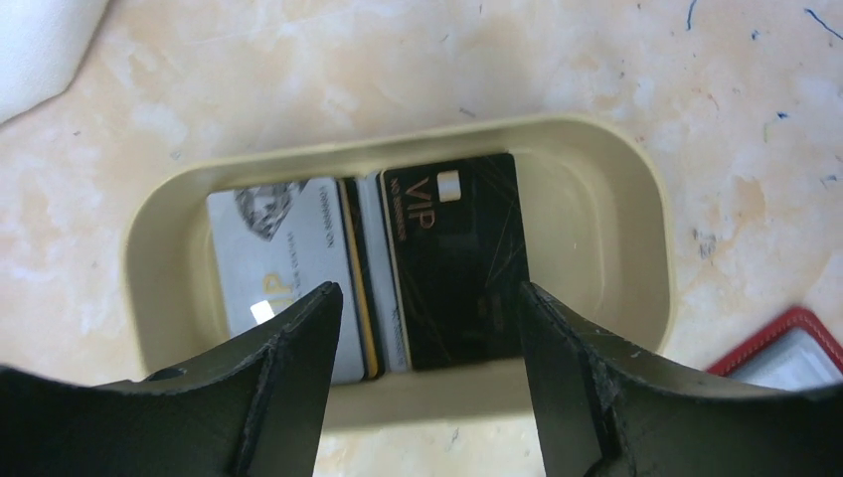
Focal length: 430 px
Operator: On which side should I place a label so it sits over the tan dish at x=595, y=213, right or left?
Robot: right
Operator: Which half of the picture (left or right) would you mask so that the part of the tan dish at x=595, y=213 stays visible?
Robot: left
